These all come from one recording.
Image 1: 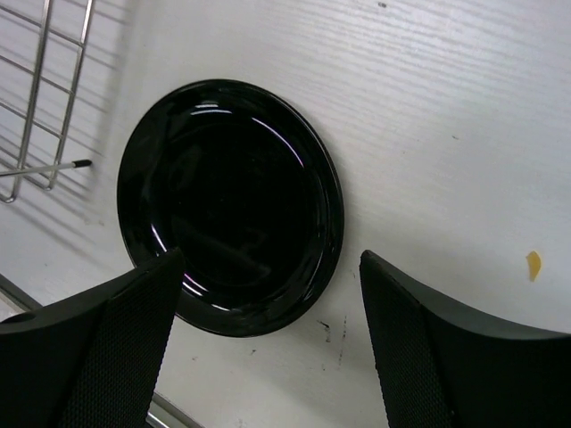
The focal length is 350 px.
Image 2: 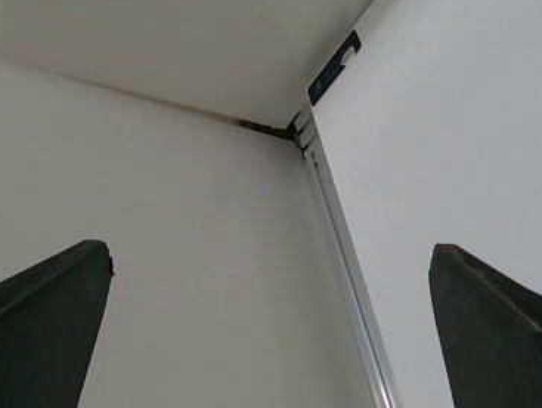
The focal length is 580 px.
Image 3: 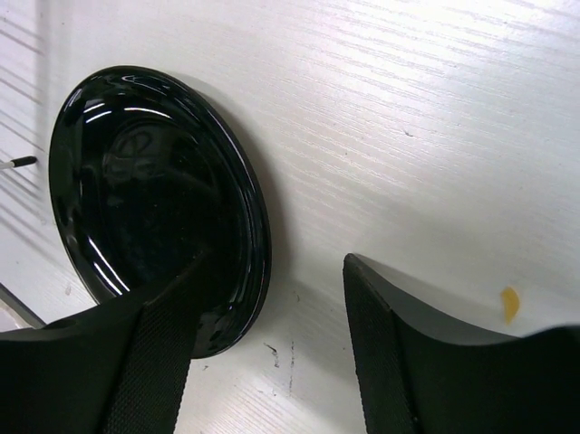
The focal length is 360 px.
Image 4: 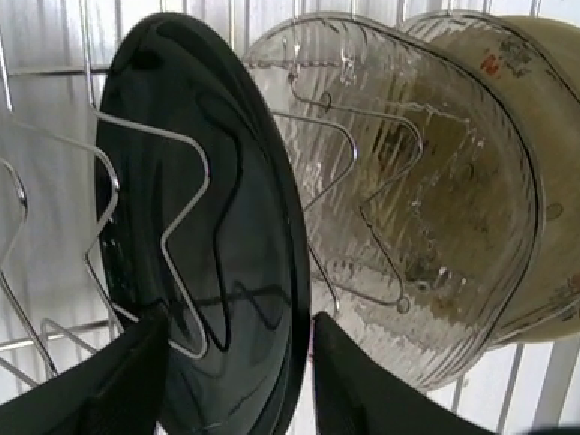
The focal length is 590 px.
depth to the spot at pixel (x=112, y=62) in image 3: 183mm
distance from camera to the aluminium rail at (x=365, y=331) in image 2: 655mm
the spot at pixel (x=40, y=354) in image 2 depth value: 112mm
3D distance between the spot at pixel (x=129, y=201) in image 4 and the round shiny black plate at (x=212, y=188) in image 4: 60mm
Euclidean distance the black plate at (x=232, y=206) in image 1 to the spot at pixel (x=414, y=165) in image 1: 103mm
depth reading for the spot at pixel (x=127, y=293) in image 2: 563mm
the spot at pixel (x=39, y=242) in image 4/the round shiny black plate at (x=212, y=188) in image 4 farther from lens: The spot at pixel (x=39, y=242) in image 4
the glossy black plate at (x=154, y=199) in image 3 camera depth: 182mm
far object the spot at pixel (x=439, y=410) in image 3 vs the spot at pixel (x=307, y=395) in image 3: The spot at pixel (x=307, y=395) in image 3
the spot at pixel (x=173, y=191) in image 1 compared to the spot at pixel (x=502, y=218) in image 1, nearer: The spot at pixel (x=502, y=218) in image 1
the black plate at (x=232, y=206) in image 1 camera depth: 206mm
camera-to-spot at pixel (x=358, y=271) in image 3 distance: 121mm
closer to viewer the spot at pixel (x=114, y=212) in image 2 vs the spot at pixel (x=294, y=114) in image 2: The spot at pixel (x=114, y=212) in image 2
